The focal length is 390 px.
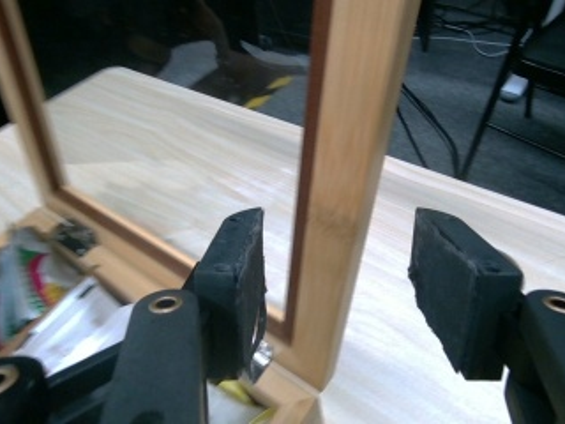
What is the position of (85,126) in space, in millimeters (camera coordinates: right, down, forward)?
(-105, -46, 211)

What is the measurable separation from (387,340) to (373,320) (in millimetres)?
16

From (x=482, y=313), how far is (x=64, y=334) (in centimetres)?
22.3

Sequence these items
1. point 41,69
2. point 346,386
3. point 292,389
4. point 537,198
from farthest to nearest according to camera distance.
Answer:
point 537,198, point 346,386, point 41,69, point 292,389

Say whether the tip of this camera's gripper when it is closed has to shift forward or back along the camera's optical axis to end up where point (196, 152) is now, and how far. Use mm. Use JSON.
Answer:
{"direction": "forward", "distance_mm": 58}

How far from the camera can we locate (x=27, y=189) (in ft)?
1.33

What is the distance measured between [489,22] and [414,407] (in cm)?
212.4

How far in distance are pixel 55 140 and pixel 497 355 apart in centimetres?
25.0

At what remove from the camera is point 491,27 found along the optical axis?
5.873 feet

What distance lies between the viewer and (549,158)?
119.7 cm

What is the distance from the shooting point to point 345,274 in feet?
0.44

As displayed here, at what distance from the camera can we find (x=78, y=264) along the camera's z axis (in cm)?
24.3

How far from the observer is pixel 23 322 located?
213mm

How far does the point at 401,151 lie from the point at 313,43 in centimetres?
127.7

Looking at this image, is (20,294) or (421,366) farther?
(421,366)

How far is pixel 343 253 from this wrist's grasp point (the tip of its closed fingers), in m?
0.02

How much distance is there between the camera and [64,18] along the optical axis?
0.18 m

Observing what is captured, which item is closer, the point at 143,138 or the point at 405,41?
the point at 405,41

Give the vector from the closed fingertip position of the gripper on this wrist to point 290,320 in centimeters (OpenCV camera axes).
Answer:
(-1.2, 4.0, 5.2)

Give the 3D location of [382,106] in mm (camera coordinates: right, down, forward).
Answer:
(27, -28, 101)

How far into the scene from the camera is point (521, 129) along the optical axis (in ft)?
4.27

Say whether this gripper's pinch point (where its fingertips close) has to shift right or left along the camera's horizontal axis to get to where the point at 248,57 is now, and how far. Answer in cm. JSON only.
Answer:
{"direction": "left", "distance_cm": 2.7}

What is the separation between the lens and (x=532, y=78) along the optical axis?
34.62 inches

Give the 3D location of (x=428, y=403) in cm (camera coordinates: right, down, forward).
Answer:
(8.9, 11.7, 22.8)

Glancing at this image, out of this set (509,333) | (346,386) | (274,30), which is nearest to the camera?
(509,333)

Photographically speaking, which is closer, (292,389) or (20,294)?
(292,389)

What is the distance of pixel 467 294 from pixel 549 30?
1141mm
